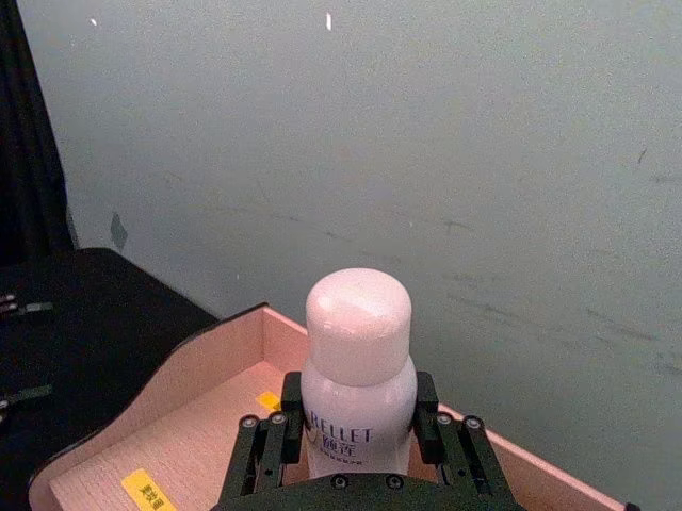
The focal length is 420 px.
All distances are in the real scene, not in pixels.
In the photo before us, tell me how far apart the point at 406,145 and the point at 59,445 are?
403 mm

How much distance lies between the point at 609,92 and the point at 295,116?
251 millimetres

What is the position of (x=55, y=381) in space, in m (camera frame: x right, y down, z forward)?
(-0.305, 0.136, 0.449)

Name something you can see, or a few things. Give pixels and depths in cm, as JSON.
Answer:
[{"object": "box", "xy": [160, 427], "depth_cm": 29.8}, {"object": "cleanser", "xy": [359, 352], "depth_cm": 12.4}]

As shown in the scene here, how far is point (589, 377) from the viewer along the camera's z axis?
0.29m

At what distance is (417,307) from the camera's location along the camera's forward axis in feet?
1.20

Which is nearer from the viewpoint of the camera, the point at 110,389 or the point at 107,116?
the point at 110,389

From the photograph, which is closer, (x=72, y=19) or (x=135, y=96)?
(x=135, y=96)

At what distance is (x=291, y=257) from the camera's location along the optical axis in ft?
1.49

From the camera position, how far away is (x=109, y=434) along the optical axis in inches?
10.93

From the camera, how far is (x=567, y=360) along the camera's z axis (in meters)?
0.29

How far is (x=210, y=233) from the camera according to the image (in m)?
0.55

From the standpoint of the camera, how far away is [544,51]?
0.813 feet

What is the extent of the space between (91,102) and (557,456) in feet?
2.50

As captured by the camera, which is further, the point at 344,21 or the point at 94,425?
the point at 94,425

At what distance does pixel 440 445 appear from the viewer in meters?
0.13

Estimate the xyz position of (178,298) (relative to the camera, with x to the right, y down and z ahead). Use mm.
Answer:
(-239, 64, 628)

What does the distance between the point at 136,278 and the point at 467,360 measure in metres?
0.55
